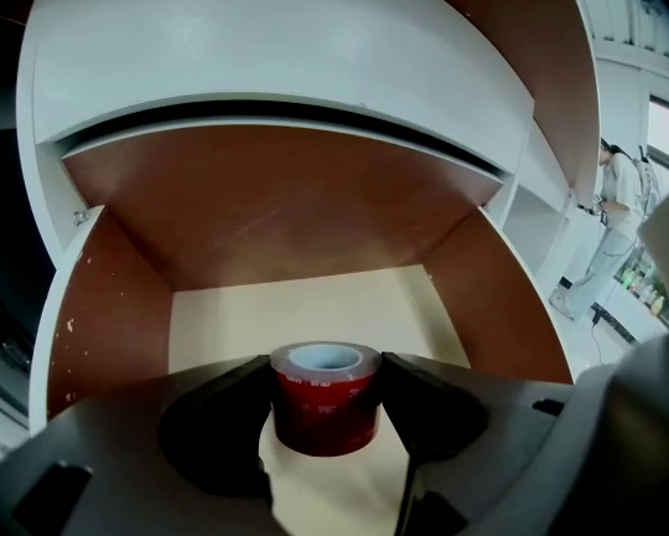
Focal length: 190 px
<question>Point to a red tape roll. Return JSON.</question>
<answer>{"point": [325, 395]}</answer>
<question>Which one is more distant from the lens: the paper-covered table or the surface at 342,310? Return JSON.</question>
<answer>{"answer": null}</answer>
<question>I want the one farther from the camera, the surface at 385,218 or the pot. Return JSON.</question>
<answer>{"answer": null}</answer>
